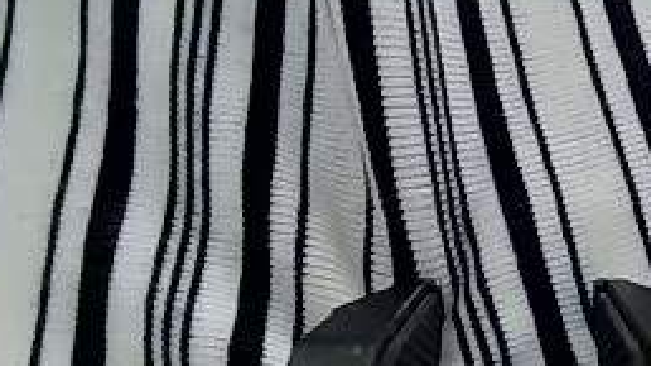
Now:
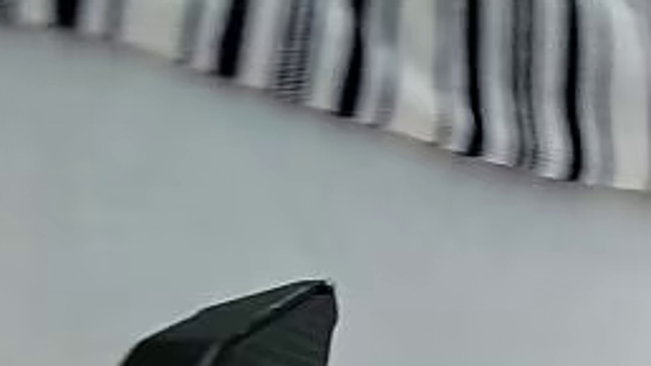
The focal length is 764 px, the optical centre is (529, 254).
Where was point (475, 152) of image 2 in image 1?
moved
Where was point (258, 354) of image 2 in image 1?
on the gripper
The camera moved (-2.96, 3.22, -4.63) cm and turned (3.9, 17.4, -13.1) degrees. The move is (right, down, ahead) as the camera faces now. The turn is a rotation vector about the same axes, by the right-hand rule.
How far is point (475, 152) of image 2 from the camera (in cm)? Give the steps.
In image 1: it moved, so can't triangulate
Depth by eye ~ 16.0 cm
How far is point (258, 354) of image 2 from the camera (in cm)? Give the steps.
In image 1: it moves with the camera, so can't triangulate
Depth by eye ~ 7.7 cm
